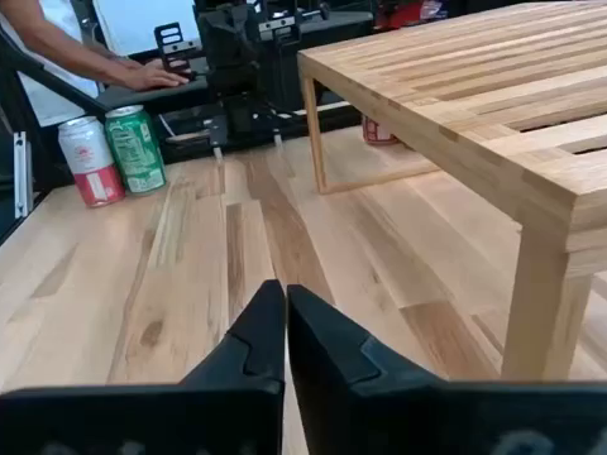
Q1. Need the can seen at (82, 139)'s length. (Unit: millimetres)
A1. I'd guess 126 mm.

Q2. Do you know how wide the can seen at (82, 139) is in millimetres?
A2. The can seen at (82, 139): about 63 mm.

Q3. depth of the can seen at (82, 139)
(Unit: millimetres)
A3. The camera is 568 mm from the can seen at (82, 139).

